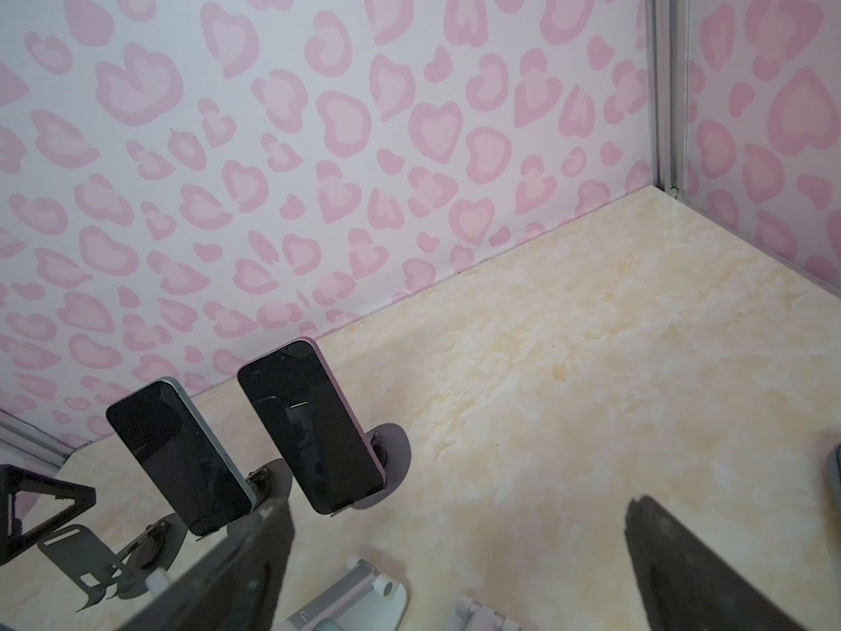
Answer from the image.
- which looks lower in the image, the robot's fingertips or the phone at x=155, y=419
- The robot's fingertips.
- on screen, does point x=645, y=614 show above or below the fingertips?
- Below.
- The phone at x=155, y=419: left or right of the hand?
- Left.
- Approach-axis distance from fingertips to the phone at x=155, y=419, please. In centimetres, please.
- 19.0 cm.
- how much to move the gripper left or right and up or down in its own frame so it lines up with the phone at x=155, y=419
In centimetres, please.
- 27.2 cm to the left and 13.6 cm down.
